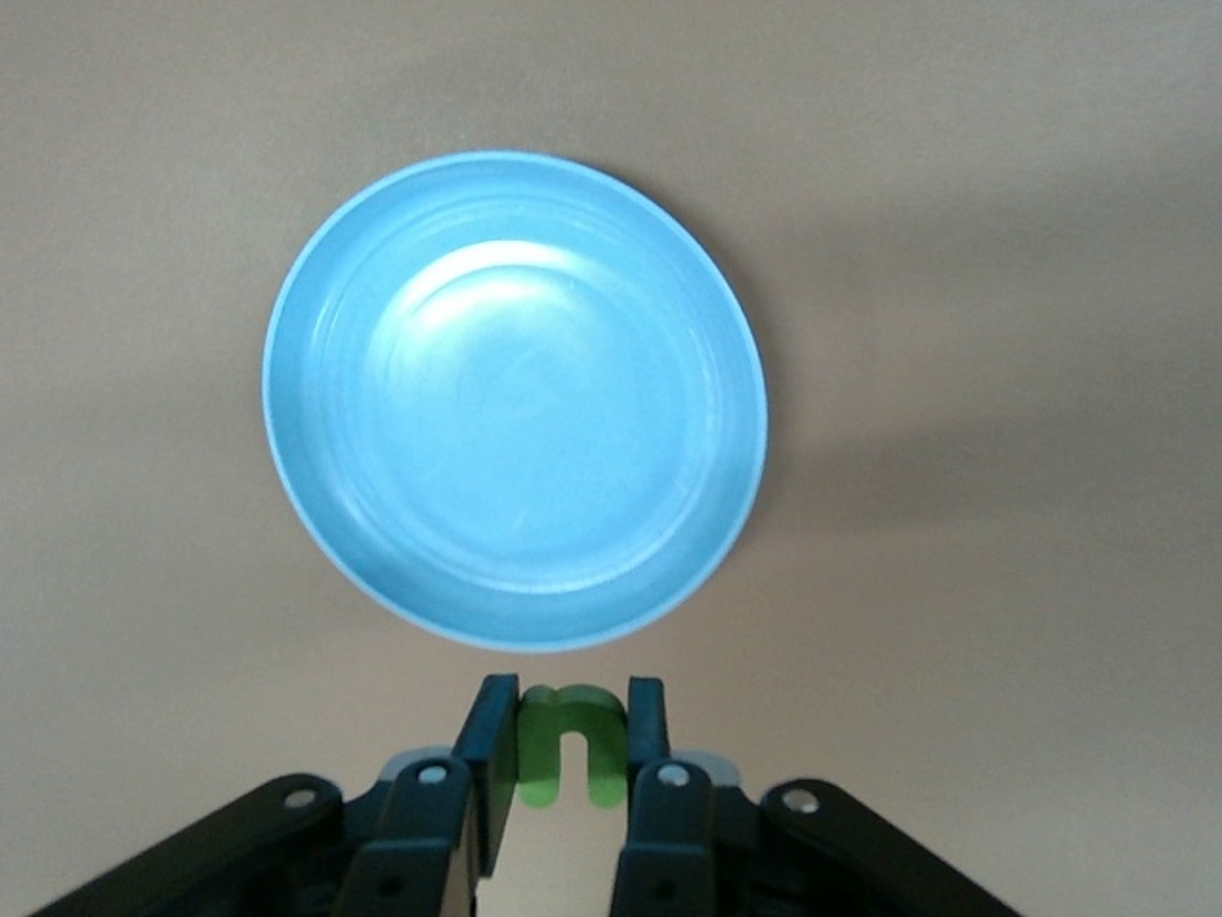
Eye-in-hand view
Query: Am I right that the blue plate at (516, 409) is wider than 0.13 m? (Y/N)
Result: Y
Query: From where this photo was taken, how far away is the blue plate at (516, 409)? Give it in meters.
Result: 0.307 m
